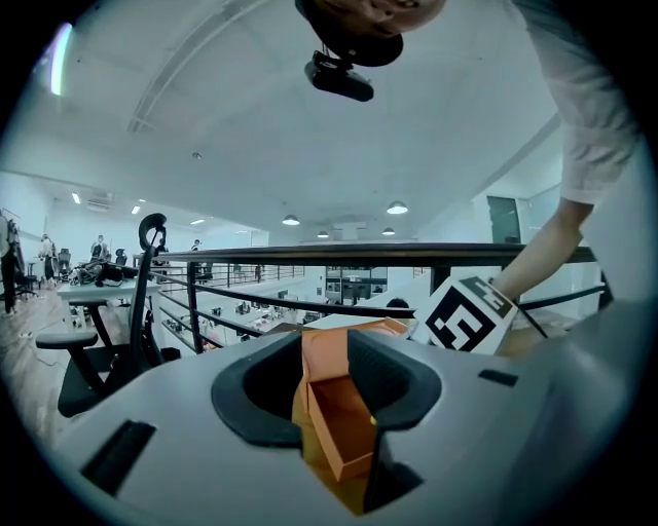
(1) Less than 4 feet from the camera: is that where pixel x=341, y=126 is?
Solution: No.
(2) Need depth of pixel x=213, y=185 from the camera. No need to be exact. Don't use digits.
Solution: Ten feet.
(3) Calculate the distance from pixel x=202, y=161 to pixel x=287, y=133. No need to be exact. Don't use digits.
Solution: Seven feet.
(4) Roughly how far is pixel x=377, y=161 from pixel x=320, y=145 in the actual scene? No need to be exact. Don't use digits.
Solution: Five feet.
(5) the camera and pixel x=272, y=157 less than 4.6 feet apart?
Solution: No.
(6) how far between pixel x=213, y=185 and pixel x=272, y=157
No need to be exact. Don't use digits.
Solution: Five feet.
